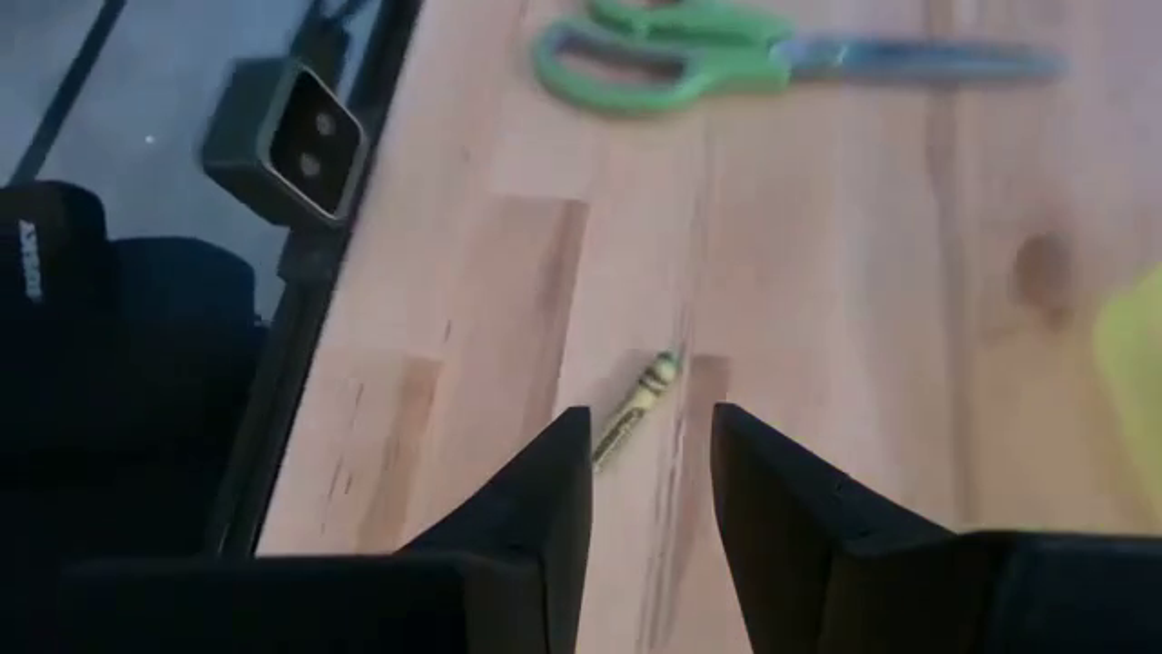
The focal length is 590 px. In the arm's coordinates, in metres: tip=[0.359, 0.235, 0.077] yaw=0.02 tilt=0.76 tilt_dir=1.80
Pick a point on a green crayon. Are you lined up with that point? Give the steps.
Green crayon: pixel (634, 416)
Going straight down, the gripper lands at: (677, 482)
Gap right in the picture ≈ -0.013 m
Gap up in the picture ≈ 0.021 m
Picture right, in the arm's axes = (cos(yaw), sin(yaw)) = (cos(0.02), sin(0.02)) = (1.000, 0.020)
Picture up, in the arm's axes = (-sin(yaw), cos(yaw)) = (-0.020, 1.000)
Move = gap right × picture right + gap up × picture up = -0.013 × (1.000, 0.020) + 0.021 × (-0.020, 1.000) = (-0.013, 0.021) m
Target = tip + move = (0.359, 0.235) + (-0.013, 0.021) = (0.346, 0.256) m
Distance to move = √((-0.013)² + 0.021²) = 0.025 m
Lined up (within 0.02 m)? 0.025 ≥ 0.02, so no
